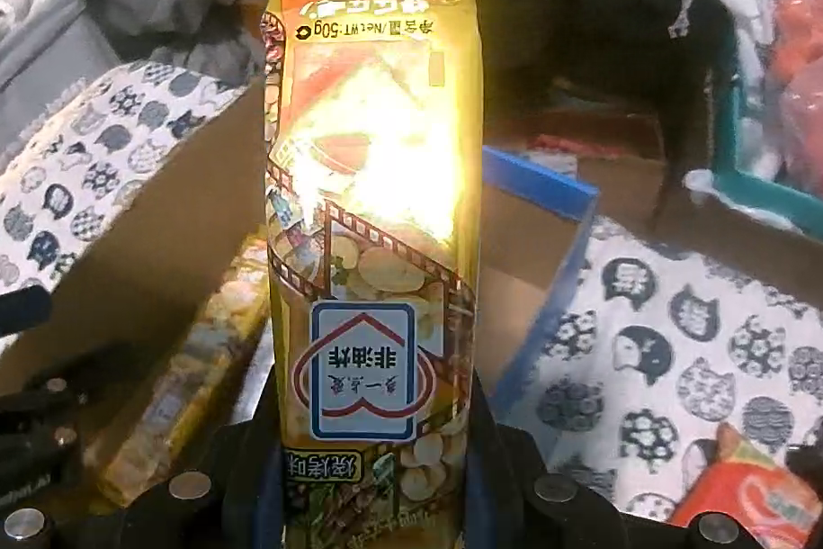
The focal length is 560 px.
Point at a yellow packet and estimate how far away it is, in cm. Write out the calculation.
Location: (373, 83)
Opposite edges: (280, 393), (471, 388)
Apparent size = sqrt((471 - 280)^2 + (393 - 388)^2) = 191 px
Physical size: about 3.4 cm
Distance = focal length * physical size / apparent size = 560 * 3.4 / 191 = 10.0 cm
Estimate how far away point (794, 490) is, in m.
0.220
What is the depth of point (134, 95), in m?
0.539
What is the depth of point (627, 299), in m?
0.317
